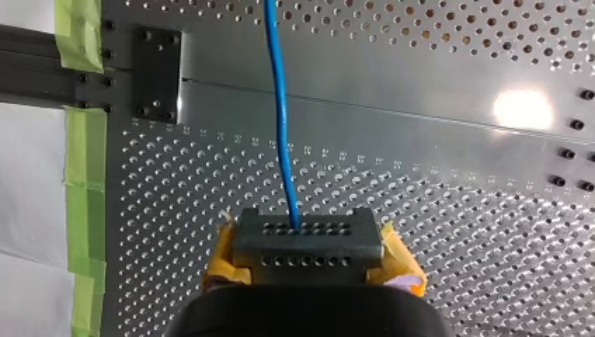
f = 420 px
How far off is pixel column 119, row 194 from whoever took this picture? 0.510 meters
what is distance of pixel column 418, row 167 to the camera 0.460 meters
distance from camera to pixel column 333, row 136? 0.462 meters
